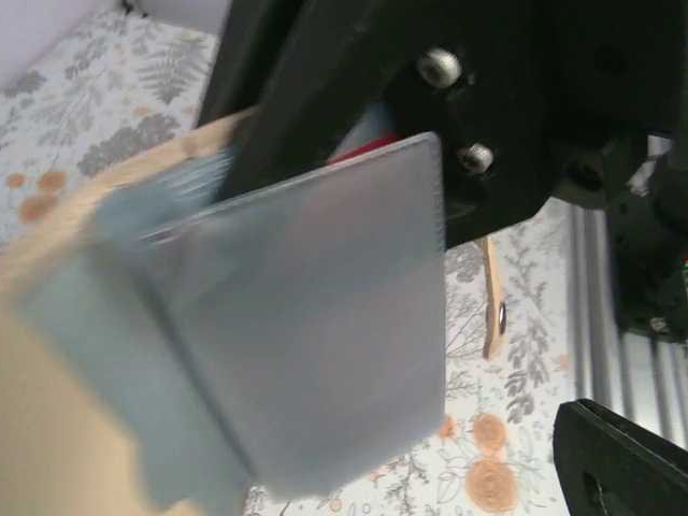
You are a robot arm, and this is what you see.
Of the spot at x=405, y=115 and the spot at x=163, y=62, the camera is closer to the spot at x=405, y=115.
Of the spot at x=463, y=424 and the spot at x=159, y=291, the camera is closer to the spot at x=159, y=291.
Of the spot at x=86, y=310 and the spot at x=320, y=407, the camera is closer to the spot at x=86, y=310.
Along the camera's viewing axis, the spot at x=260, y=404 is 98 mm out.
